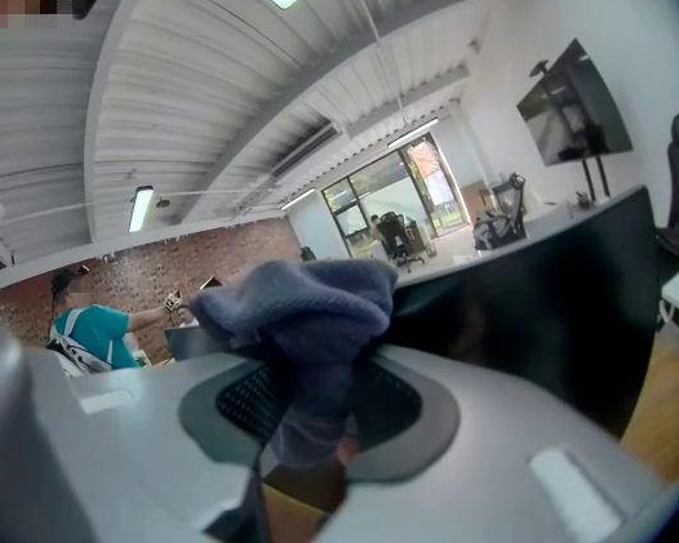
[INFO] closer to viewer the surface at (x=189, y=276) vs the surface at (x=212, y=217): surface at (x=189, y=276)
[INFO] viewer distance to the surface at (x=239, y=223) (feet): 13.9
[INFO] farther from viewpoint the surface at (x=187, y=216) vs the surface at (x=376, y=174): surface at (x=376, y=174)
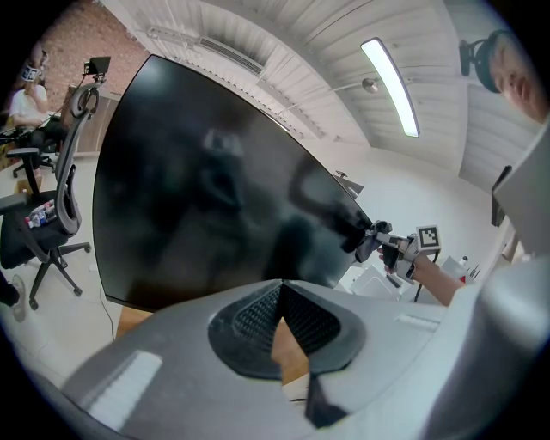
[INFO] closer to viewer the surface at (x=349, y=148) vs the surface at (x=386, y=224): surface at (x=386, y=224)
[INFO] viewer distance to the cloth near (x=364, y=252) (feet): 1.1
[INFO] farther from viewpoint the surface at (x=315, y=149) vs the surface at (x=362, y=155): surface at (x=315, y=149)
